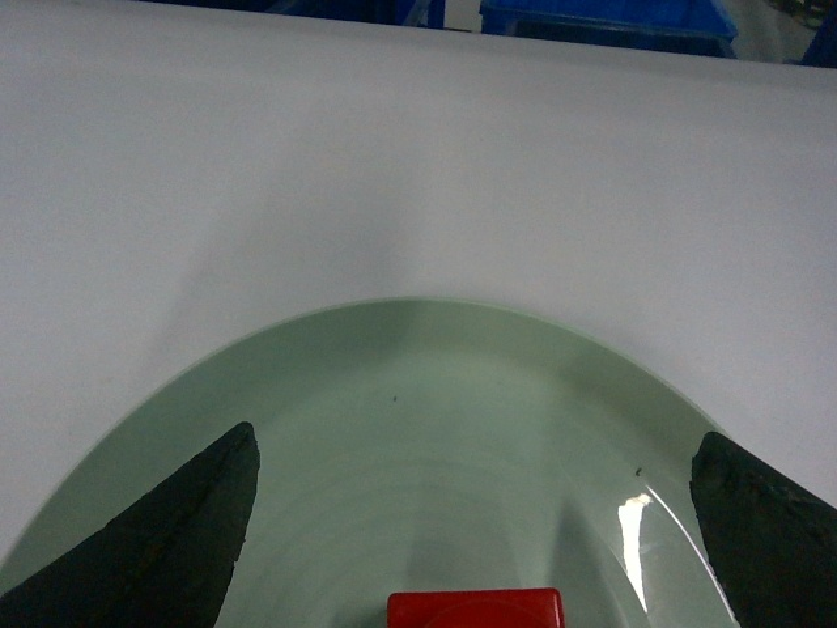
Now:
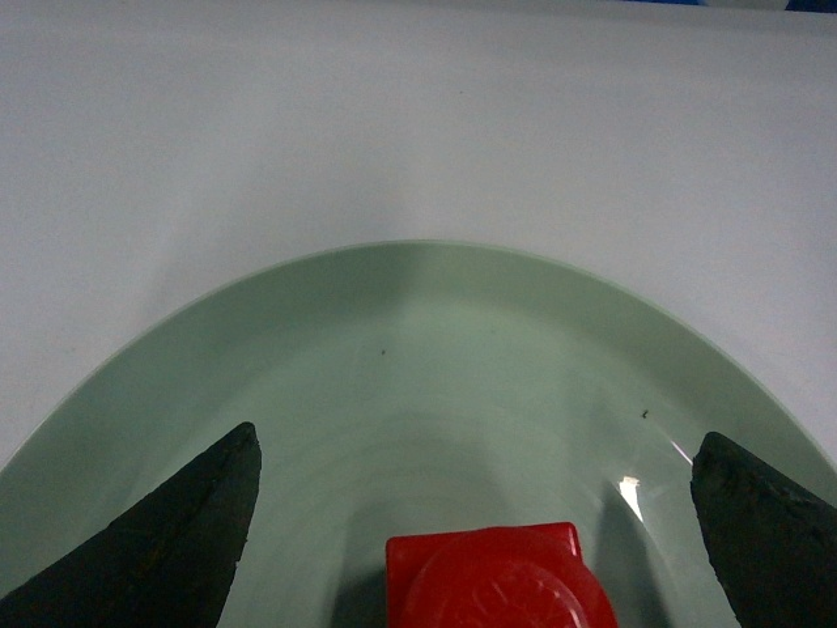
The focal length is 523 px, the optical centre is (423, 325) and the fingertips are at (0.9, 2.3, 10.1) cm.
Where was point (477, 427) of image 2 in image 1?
[475, 478]
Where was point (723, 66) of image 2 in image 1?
[738, 120]
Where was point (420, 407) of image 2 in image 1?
[421, 456]
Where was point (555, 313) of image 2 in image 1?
[552, 370]
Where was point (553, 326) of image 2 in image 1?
[551, 382]
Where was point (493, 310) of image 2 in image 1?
[492, 365]
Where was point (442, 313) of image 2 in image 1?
[443, 366]
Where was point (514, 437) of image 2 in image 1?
[511, 489]
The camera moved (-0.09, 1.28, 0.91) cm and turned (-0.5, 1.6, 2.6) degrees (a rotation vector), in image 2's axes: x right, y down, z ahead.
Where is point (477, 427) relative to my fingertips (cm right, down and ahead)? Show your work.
In image 1: (475, 478)
Lens distortion: small
With the camera's turn undone = (475, 478) rotated by (0.5, -1.6, -2.6) degrees = (467, 471)
Shift in y = 471 − 427 = 44 px
Pixels from centre = 471 − 325 = 146 px
Depth = (focal length × move down − pixels from centre × move ahead) ÷ shift = (523 × 1.28 − 146 × 0.91) ÷ 44 = (669.44 − 132.86) ÷ 44 = 536.58 ÷ 44 = 12.2 cm
Right of the camera = (x − centre x) × depth ÷ focal length = (477 − 423) × 12.2 ÷ 523 = 1.3 cm
Down from the camera = (y − centre y) × depth ÷ focal length = (427 − 325) × 12.2 ÷ 523 = 2.4 cm
Offset = (right, down, depth) − fingertips = (1.3, 2.4, 12.2) − (0.9, 2.3, 10.1) = (0.4, 0.1, 2.1) cm
Would closing now pinch that exact spot? no
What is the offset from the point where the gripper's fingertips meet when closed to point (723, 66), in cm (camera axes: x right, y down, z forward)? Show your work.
In image 1: (738, 120)
Lens distortion: small
With the camera's turn undone = (738, 120) rotated by (0.5, -1.6, -2.6) degrees = (710, 104)
Shift in y = 104 − 66 = 38 px
Pixels from centre = 104 − 325 = -221 px
Depth = (focal length × move down − pixels from centre × move ahead) ÷ shift = (523 × 1.28 − (-221) × 0.91) ÷ 38 = (669.44 − (-201.11)) ÷ 38 = 870.55 ÷ 38 = 22.9 cm
Right of the camera ≈ 13.4 cm
Down from the camera ≈ -11.6 cm
Offset = (right, down, depth) − fingertips = (13.4, -11.6, 22.9) − (0.9, 2.3, 10.1) = (12.5, -13.9, 12.8) cm
Would closing now pinch that exact spot? no
